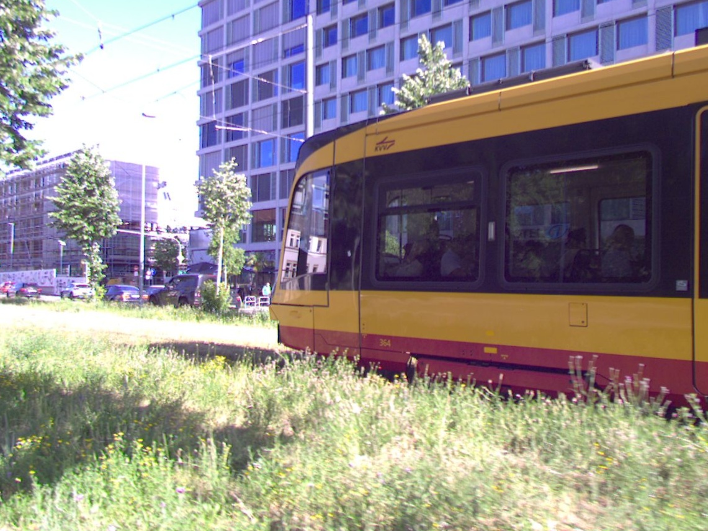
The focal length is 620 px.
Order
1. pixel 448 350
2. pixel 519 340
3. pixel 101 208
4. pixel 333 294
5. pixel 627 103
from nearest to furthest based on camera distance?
pixel 627 103 → pixel 519 340 → pixel 448 350 → pixel 333 294 → pixel 101 208

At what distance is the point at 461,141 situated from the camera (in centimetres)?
659

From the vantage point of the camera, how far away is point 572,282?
575cm

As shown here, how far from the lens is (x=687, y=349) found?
5028mm

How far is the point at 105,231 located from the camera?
29.8m

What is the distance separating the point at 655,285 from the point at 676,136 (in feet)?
4.06

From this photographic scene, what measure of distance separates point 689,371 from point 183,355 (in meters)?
8.36

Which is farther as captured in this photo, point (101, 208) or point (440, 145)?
point (101, 208)

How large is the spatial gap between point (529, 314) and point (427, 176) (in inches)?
75.4

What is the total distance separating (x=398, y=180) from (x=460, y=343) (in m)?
1.99

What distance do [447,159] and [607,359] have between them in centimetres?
266

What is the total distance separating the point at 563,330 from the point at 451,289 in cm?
129

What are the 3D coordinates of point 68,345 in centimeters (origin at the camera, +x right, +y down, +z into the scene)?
(-481, 132, 1053)

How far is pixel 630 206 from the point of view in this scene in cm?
583

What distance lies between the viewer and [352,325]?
24.8ft

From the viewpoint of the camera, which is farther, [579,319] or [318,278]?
[318,278]

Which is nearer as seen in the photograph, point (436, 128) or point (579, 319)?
point (579, 319)

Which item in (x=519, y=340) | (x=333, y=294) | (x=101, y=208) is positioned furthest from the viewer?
(x=101, y=208)

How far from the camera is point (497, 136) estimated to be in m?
6.29

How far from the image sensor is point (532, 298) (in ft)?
19.6

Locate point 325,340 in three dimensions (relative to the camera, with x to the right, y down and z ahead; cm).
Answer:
(-36, 93, 788)

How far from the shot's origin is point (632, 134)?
212 inches

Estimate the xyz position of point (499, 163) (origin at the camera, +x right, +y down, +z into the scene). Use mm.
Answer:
(1492, -1011, 6297)
